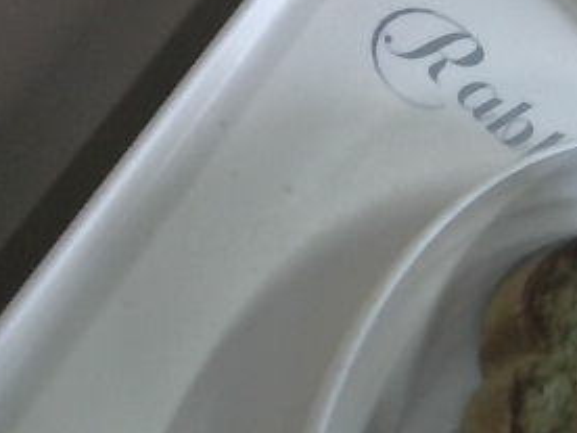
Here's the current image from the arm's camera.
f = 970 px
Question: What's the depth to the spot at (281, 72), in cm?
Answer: 21.1 centimetres

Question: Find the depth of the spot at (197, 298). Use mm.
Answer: 194 millimetres

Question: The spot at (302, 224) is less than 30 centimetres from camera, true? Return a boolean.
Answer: true

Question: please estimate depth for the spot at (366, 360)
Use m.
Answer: 0.206 metres

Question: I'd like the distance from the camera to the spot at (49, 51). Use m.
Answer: 0.190 metres

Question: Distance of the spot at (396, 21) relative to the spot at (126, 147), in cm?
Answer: 7.4 centimetres

